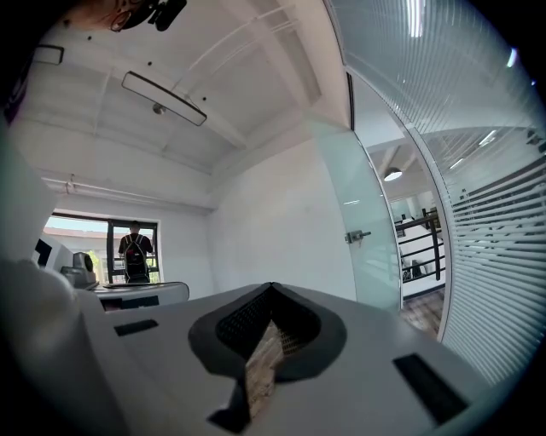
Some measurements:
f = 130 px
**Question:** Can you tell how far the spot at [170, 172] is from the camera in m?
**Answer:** 2.19 m

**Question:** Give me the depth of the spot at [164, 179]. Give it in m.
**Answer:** 2.05 m

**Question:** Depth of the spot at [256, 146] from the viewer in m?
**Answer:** 2.40 m

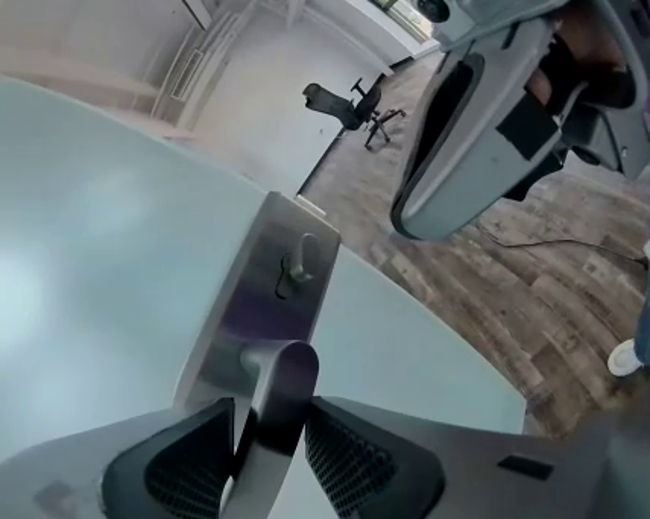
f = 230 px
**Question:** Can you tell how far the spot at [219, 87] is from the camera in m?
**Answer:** 3.47 m

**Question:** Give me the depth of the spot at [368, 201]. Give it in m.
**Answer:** 2.31 m

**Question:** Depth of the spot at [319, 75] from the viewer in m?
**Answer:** 3.59 m

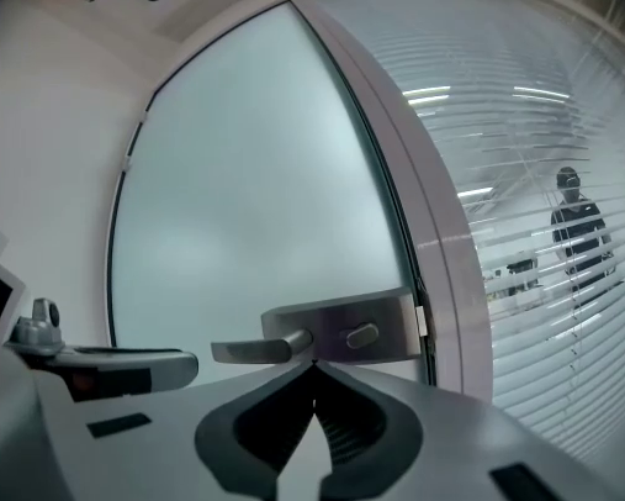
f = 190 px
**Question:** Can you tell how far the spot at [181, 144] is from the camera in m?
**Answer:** 0.40 m

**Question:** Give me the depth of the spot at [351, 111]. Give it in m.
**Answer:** 0.24 m

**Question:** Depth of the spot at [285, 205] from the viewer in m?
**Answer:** 0.24 m

